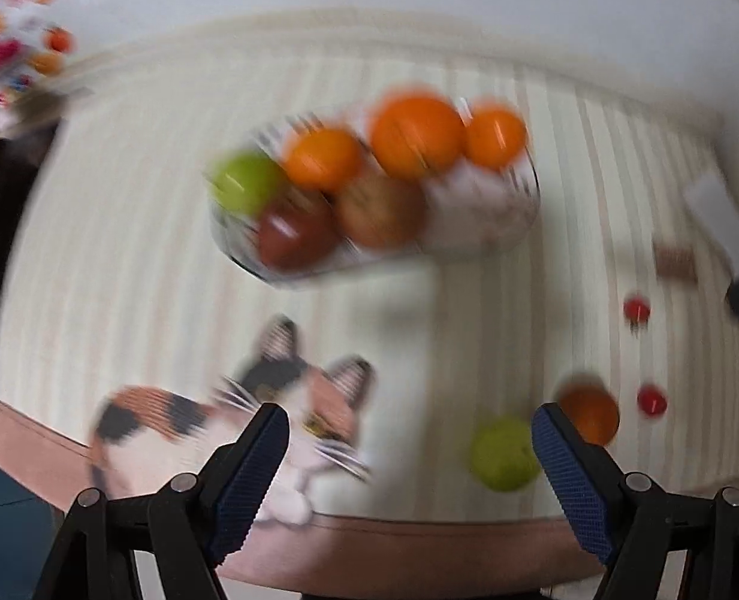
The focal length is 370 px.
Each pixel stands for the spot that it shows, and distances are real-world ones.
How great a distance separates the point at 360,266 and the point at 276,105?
0.708ft

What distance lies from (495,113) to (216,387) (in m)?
0.319

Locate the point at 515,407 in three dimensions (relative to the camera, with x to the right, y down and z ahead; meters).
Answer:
(0.115, 0.086, 0.267)

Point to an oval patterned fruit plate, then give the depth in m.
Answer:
(490, 236), 0.286 m

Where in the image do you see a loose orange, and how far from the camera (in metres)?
[592,415], 0.217 metres

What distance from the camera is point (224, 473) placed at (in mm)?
79

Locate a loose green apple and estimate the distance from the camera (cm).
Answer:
(502,454), 21.1 cm

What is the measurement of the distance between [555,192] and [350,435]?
29.2 centimetres

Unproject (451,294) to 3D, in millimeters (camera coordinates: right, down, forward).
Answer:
(66, -4, 292)

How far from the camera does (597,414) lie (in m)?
0.217

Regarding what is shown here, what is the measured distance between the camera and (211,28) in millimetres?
333

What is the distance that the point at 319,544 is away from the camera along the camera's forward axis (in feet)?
0.793

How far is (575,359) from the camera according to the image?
27.6 centimetres

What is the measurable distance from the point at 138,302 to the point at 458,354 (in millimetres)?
289

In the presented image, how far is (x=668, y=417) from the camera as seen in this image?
25.7cm

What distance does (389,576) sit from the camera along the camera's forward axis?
0.764 ft

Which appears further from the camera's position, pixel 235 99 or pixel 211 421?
pixel 235 99

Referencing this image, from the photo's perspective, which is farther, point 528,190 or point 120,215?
point 120,215

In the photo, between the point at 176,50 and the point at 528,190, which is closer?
the point at 528,190

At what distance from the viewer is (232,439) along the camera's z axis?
0.265 m
